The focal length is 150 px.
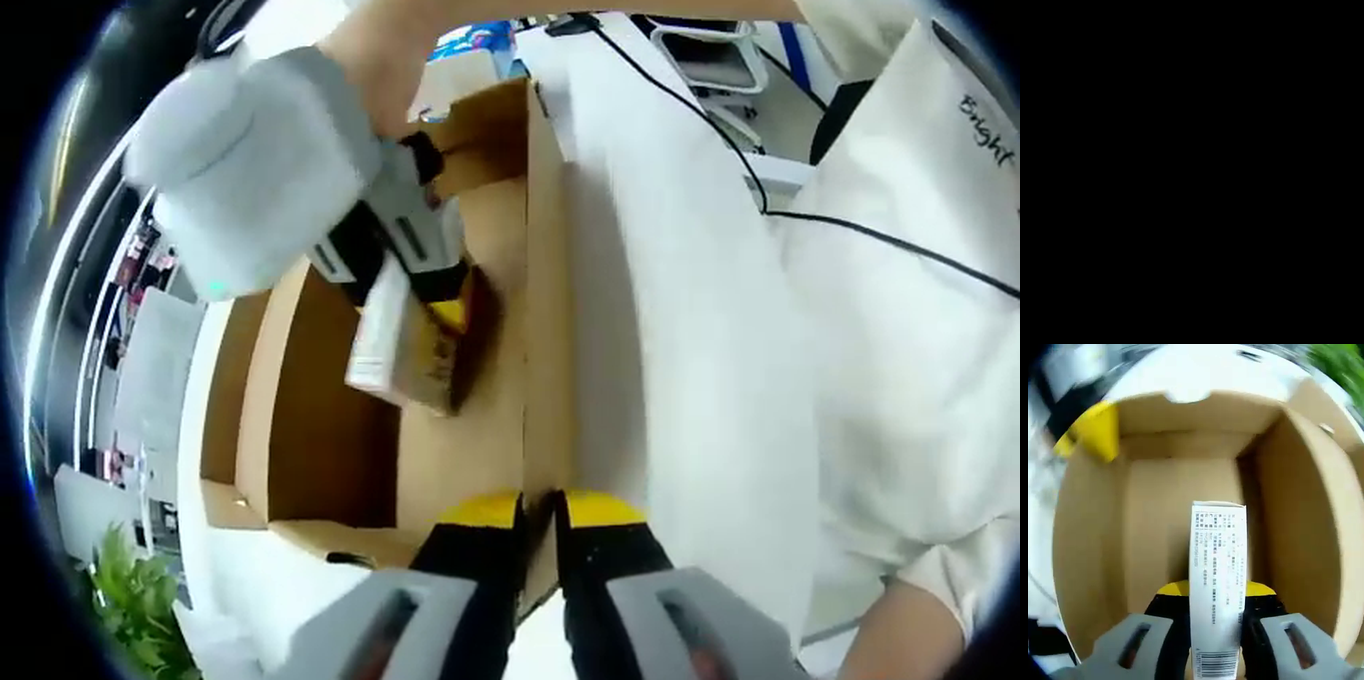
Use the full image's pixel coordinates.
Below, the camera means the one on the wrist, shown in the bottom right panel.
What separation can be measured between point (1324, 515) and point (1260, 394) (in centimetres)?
9.6

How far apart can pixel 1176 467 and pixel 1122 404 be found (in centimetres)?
9.4

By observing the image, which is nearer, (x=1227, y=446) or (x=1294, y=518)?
(x=1294, y=518)

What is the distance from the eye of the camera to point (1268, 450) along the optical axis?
12.2cm

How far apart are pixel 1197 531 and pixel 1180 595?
0.146 feet

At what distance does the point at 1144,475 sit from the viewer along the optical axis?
15.8cm

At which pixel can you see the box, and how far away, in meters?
(1164, 498), 0.151 meters

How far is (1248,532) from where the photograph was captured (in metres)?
0.141

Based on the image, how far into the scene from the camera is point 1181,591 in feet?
0.274

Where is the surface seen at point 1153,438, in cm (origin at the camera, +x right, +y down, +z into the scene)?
(-4.1, -6.9, 12.3)

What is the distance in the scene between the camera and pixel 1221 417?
0.098 metres

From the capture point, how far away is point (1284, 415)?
8.4cm

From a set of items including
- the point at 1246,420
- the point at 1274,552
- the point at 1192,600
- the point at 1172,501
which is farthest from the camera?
the point at 1172,501

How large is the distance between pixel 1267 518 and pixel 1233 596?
102 millimetres

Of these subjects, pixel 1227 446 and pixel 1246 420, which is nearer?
pixel 1246 420

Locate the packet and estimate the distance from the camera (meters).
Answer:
[1217, 554], 0.064 meters

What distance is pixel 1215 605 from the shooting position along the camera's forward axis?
0.194ft

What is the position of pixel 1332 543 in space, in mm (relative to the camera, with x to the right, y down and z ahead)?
(84, 19, 61)

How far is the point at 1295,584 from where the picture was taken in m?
0.091
